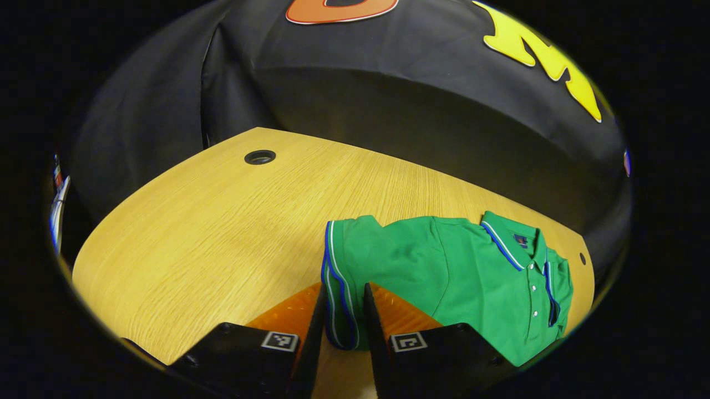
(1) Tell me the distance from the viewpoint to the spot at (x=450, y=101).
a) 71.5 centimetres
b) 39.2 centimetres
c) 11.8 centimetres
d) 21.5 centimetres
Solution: d
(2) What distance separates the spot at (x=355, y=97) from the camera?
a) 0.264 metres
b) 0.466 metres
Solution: a
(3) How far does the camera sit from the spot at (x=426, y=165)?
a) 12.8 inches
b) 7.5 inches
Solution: a
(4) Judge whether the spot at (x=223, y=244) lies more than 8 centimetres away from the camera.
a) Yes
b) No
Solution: a
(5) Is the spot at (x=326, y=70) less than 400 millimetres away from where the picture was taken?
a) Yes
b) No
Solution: a
